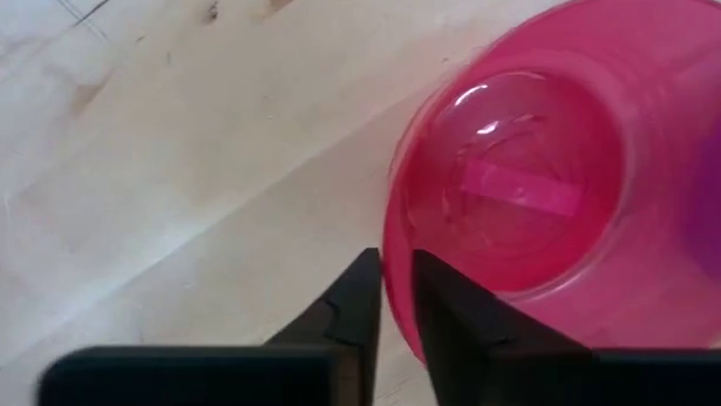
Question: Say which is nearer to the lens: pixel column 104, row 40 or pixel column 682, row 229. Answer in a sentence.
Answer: The closer one is pixel column 104, row 40.

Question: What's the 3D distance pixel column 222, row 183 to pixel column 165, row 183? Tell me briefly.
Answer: Roughly 0.019 metres.

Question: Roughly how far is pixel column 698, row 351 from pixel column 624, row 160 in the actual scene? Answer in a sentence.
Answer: I get 0.127 metres.

